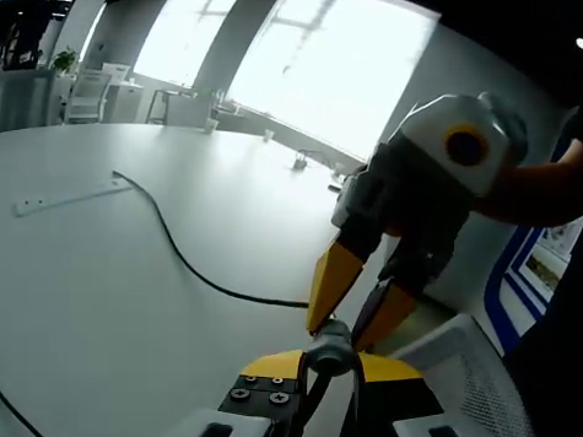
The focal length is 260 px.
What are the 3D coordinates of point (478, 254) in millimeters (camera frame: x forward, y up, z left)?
(1929, -315, -1709)

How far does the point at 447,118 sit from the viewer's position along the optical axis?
4.90 inches

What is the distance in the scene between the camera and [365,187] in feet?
0.515

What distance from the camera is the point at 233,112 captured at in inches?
104.73

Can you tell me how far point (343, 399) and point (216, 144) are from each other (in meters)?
1.209

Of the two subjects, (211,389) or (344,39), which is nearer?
(211,389)

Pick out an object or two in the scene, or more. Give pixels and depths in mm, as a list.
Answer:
- gland (330, 352): 102 mm

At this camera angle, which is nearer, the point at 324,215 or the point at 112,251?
the point at 112,251

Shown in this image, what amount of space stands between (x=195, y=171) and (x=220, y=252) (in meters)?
0.418

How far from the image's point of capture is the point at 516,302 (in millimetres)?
1264

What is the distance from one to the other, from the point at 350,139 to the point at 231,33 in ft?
7.037

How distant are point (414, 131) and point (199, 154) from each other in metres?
0.948

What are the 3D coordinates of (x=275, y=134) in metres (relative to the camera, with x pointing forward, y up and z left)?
(2.662, 0.892, 0.186)

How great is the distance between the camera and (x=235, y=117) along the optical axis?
8.573 ft

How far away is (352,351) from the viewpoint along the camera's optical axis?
0.104 meters

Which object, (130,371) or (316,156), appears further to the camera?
(316,156)

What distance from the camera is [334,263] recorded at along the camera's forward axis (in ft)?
0.447

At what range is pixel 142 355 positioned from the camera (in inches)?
8.55
